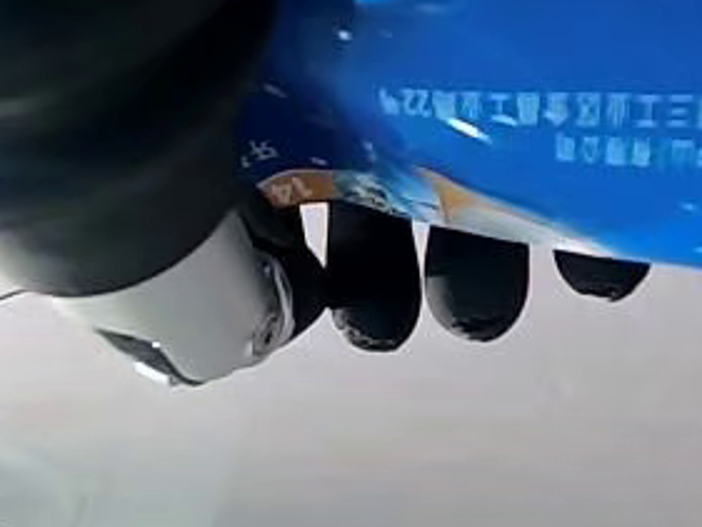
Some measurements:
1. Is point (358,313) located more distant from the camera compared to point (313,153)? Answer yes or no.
Yes.
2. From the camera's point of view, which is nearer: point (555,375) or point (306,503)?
point (555,375)
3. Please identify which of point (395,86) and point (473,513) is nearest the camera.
point (395,86)
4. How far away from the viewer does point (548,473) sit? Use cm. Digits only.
87.5
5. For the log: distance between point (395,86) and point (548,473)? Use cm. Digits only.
84.8
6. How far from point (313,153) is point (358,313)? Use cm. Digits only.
4.9
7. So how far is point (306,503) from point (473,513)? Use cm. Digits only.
21.2
